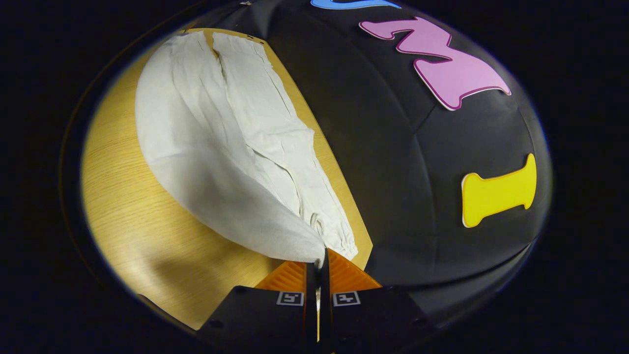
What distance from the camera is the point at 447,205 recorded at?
29.9 cm

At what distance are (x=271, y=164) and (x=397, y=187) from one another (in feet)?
1.068

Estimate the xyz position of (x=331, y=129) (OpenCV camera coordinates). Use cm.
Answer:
(4.9, -17.1, 43.9)

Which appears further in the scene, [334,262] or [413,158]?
[413,158]

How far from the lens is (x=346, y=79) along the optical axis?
0.348m

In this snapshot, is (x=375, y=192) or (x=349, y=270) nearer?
(x=349, y=270)

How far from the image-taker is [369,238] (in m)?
0.500

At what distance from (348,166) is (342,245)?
0.819ft

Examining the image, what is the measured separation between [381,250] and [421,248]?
6.00 inches

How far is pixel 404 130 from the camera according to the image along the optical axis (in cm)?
31.4

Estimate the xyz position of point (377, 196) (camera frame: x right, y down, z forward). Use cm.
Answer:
(18.0, 5.3, 43.2)

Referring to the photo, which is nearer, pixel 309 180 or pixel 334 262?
pixel 334 262

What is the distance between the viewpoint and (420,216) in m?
0.360

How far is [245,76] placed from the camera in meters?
0.259

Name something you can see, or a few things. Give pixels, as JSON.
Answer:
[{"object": "trousers", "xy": [221, 142]}]

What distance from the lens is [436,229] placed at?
334 millimetres

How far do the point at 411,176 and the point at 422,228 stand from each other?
0.611 ft

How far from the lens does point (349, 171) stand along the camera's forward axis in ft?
1.506
